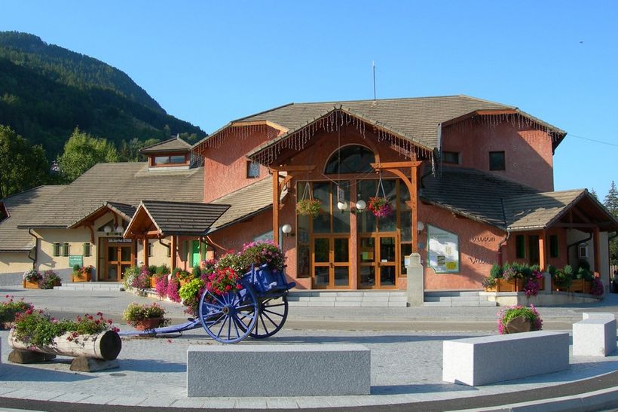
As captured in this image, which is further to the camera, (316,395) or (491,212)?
(491,212)

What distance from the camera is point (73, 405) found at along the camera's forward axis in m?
8.06

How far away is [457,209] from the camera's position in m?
25.4

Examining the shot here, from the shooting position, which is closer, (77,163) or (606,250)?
(606,250)

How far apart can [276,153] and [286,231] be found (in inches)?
129

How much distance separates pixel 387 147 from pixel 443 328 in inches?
393

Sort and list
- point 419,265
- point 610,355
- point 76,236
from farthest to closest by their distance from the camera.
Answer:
point 76,236 > point 419,265 > point 610,355

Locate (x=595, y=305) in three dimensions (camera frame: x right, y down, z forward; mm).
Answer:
(10471, 3632, 24469)

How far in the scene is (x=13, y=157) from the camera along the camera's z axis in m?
48.8

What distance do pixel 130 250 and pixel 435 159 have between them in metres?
18.8

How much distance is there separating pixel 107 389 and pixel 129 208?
86.2 ft

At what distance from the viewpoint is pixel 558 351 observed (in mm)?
10719

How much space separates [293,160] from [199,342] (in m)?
13.4

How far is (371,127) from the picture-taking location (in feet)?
81.6

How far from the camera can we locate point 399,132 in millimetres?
23625

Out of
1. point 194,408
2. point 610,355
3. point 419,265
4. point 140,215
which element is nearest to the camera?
point 194,408

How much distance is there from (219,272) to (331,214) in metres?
13.4

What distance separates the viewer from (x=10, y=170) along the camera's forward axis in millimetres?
49000

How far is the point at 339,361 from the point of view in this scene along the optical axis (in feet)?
28.1

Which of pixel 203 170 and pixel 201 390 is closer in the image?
pixel 201 390

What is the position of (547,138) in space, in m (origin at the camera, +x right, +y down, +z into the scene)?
(10.58, -3.01, 29.72)

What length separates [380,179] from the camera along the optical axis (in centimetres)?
2620

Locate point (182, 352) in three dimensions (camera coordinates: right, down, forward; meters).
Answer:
(-2.43, 2.83, 12.90)
